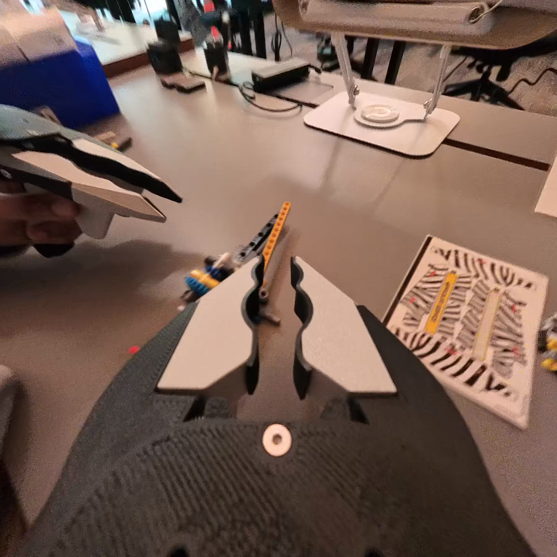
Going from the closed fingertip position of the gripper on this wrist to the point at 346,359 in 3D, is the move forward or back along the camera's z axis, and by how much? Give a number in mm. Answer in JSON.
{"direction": "back", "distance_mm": 81}

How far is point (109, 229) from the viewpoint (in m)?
0.290

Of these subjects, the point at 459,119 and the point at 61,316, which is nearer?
the point at 61,316

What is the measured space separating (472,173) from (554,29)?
0.431 feet

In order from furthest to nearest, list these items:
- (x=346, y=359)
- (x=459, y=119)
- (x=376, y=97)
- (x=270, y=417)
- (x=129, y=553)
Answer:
1. (x=376, y=97)
2. (x=459, y=119)
3. (x=270, y=417)
4. (x=346, y=359)
5. (x=129, y=553)

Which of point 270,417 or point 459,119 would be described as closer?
point 270,417

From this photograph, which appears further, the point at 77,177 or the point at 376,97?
the point at 376,97

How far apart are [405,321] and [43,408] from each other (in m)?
0.298

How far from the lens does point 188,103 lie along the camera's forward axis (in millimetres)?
498

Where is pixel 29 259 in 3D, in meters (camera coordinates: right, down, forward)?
(-0.288, -0.022, 0.270)

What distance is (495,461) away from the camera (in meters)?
0.146

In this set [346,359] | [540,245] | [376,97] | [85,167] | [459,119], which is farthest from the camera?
[376,97]

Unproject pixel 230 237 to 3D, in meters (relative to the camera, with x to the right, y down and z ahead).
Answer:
(-0.056, -0.047, 0.271)

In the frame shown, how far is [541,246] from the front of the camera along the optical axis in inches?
9.32

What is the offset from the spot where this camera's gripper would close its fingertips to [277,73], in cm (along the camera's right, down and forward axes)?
(-0.3, -43.4, 35.8)

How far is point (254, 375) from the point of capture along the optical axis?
0.250ft

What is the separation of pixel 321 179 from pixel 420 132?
0.636ft

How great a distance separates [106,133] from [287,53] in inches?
137.93

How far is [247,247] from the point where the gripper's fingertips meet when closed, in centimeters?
9.3

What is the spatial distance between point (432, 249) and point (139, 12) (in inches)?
240.70

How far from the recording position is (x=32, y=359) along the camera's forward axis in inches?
8.00

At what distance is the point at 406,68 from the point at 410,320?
3440 millimetres

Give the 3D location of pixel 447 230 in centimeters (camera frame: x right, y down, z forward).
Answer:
(18.6, -5.3, 25.7)

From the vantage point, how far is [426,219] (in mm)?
269

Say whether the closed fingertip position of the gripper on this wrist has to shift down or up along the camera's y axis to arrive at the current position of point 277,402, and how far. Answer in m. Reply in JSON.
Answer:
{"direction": "down", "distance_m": 0.106}

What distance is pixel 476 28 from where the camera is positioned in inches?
8.77

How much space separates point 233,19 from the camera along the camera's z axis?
217.1 cm
